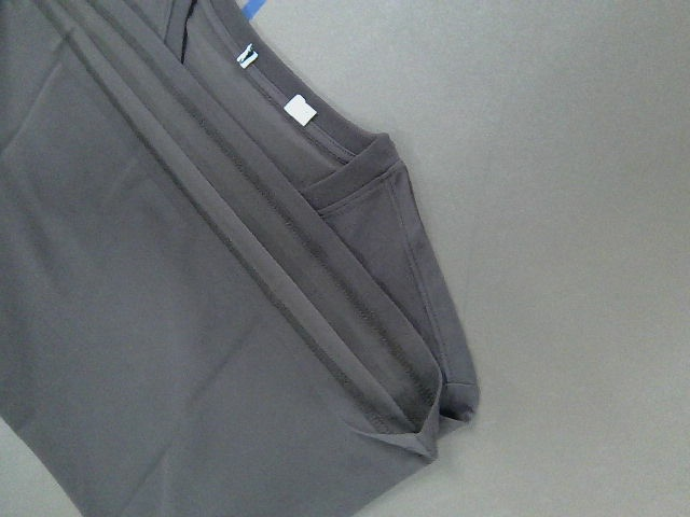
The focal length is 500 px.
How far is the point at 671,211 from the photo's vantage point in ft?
0.82

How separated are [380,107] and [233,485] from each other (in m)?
0.28

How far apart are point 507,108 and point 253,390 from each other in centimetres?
24.0

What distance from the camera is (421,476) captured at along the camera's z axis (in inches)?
11.88

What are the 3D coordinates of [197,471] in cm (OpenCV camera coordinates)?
(-10.7, 15.5, 35.9)

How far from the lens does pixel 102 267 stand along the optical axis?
0.38 meters

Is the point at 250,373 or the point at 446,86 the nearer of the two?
the point at 446,86

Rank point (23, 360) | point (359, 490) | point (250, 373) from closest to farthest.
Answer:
point (359, 490) → point (250, 373) → point (23, 360)

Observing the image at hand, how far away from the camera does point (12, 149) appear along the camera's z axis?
1.350 feet

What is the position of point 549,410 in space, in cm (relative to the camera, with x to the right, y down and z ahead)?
(11.2, 8.5, 27.6)

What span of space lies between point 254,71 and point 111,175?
13.9 centimetres

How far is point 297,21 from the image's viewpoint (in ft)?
1.04

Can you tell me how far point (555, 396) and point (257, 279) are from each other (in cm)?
19.6

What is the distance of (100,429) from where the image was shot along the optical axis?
1.277ft

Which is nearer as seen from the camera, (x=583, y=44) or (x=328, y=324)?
(x=583, y=44)

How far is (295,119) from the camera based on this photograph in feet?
1.05

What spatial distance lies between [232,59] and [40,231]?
0.22 meters

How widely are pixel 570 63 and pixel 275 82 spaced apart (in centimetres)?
17.5

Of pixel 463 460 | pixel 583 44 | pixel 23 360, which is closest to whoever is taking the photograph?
pixel 583 44

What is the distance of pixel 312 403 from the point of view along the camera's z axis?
0.33 meters

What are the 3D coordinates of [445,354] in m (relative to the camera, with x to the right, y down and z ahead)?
(0.059, 0.058, 0.294)

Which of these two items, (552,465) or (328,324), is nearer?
(552,465)

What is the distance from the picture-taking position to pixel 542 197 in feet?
0.89
